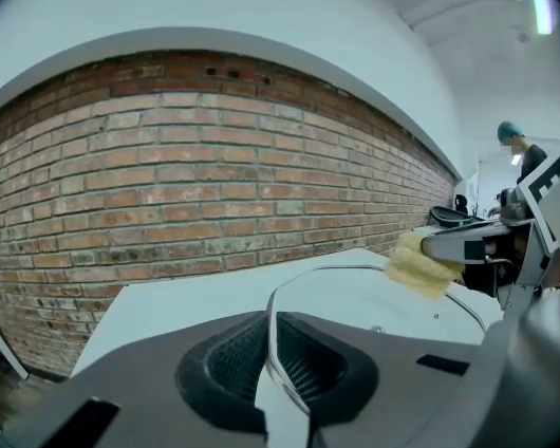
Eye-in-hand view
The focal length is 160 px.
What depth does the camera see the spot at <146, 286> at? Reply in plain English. The spot at <146, 286> has a depth from the camera of 0.293 m.
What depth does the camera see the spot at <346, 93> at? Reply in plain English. The spot at <346, 93> has a depth from the camera of 0.610 m.
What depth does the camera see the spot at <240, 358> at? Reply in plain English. The spot at <240, 358> has a depth from the camera of 0.065 m.
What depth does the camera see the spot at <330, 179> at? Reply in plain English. The spot at <330, 179> has a depth from the camera of 0.634 m.
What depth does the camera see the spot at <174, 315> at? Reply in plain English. The spot at <174, 315> has a depth from the camera of 0.228 m.
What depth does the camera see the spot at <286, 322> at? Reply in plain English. The spot at <286, 322> has a depth from the camera of 0.089 m.
